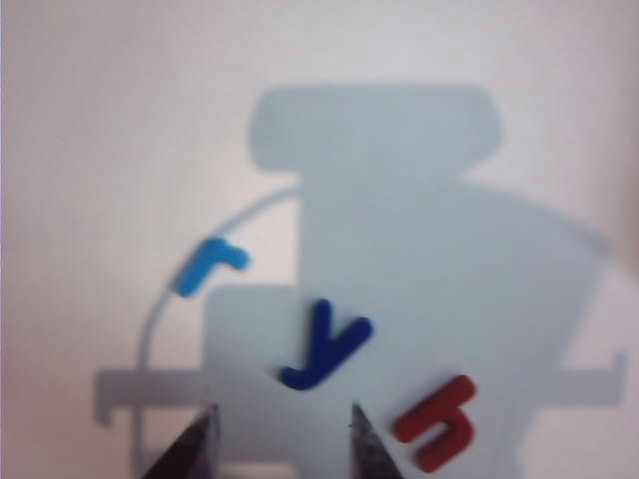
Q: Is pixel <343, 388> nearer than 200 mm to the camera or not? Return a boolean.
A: true
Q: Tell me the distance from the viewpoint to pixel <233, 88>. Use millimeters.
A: approximately 153 mm
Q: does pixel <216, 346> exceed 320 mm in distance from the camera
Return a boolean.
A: false
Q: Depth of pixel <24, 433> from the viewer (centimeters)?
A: approximately 16.0 cm
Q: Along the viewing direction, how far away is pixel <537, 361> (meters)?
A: approximately 0.160 m
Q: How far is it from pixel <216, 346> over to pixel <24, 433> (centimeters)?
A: approximately 7.5 cm
